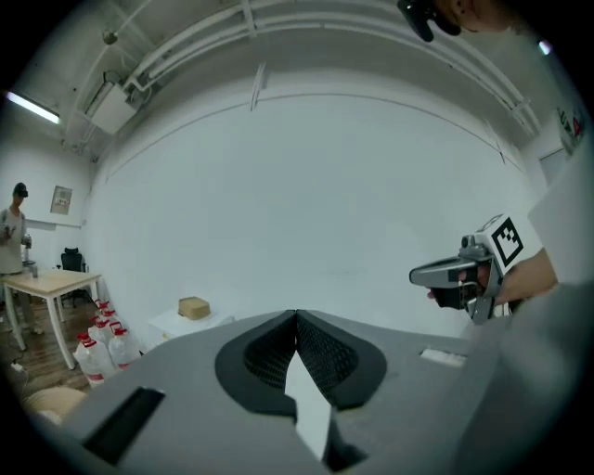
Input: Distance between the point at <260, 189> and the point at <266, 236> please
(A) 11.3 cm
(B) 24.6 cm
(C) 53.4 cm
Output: (B) 24.6 cm
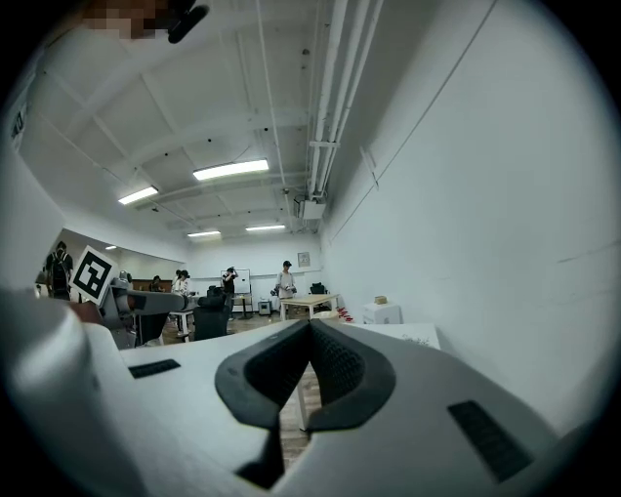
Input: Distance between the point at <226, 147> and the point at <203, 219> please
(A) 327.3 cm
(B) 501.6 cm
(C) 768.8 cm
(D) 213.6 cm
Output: (A) 327.3 cm
